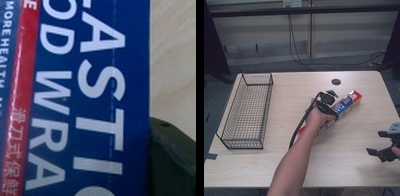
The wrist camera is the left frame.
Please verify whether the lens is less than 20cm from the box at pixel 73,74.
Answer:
yes
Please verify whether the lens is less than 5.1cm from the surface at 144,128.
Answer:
no
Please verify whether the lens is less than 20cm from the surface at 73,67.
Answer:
yes
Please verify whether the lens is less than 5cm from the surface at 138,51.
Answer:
no
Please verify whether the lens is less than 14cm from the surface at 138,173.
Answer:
yes
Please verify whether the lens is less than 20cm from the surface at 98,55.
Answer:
yes
